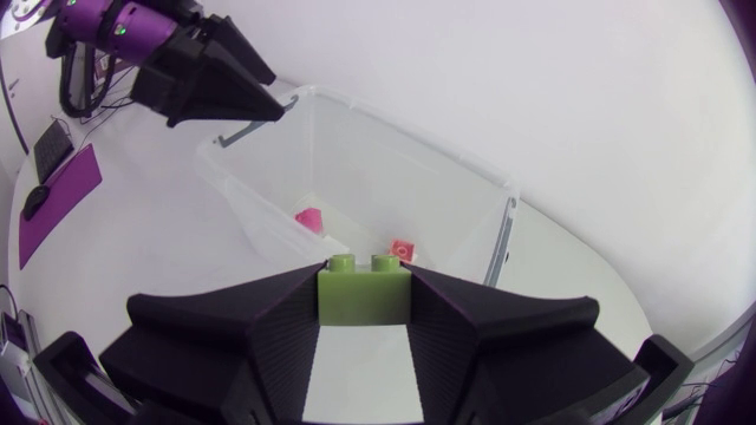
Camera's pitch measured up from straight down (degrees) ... 40
